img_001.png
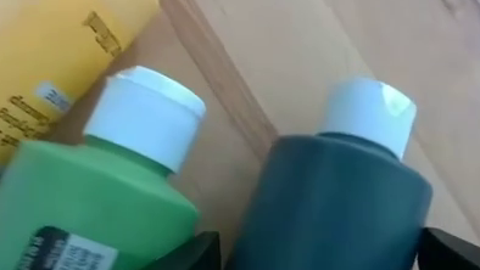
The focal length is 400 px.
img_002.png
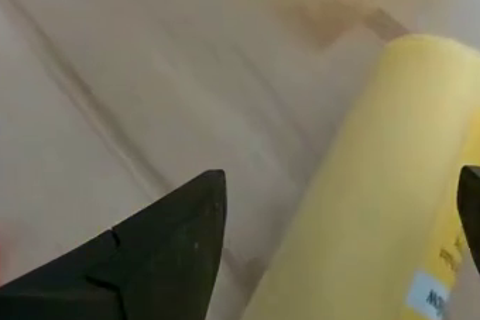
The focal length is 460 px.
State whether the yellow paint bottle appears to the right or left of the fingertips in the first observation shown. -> left
